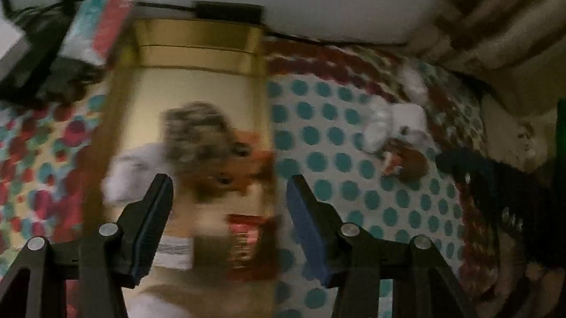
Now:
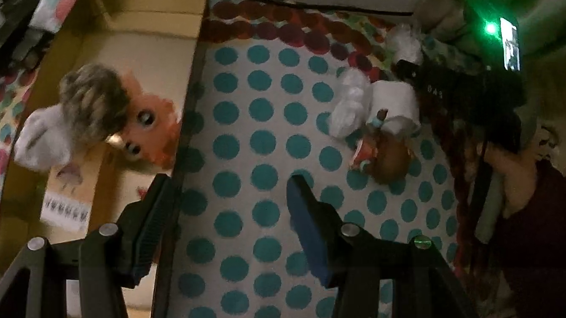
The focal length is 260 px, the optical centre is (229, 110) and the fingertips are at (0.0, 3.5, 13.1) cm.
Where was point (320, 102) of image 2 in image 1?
[353, 125]
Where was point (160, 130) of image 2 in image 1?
[252, 160]
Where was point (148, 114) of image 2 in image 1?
[242, 146]
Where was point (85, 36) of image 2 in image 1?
[132, 69]
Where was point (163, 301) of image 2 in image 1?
[269, 315]
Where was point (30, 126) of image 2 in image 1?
[125, 166]
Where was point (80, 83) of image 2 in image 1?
[195, 120]
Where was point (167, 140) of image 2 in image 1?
[260, 169]
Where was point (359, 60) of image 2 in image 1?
[374, 87]
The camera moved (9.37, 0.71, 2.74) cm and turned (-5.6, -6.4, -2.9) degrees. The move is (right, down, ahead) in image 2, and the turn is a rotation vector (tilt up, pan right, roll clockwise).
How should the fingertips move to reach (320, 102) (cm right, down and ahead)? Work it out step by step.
In image 1: (353, 125)
Lens distortion: too large to triangulate
Depth ≈ 25.6 cm
Right of the camera ≈ 9.5 cm
Down from the camera ≈ -0.7 cm
Offset = (right, down, depth) - fingertips = (9.5, -0.7, 25.6) - (0.0, 3.5, 13.1) = (9.5, -4.2, 12.5) cm
Is that point where the fingertips would close? no
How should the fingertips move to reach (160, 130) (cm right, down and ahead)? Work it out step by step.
In image 1: (252, 160)
Lens distortion: small
With the camera's turn undone = (252, 160) rotated by (5.6, 6.4, 2.9) degrees = (279, 136)
Shift in x = 279 - 160 = 119 px
Pixels from centre = 279 - 229 = 50 px
Depth = (focal length × move right - pixels from centre × move ahead) / shift = (260 × 9.37 - 50 × 2.74) / 119 = (2436.2 - 137) / 119 = 2299.2 / 119 = 19.3 cm
Right of the camera = (x - centre x) × depth / focal length = (160 - 229) × 19.3 / 260 = -5.1 cm
Down from the camera = (y - centre y) × depth / focal length = (130 - 110) × 19.3 / 260 = 1.5 cm
Offset = (right, down, depth) - fingertips = (-5.1, 1.5, 19.3) - (0.0, 3.5, 13.1) = (-5.1, -2.0, 6.2) cm
Is that point where the fingertips would close? no
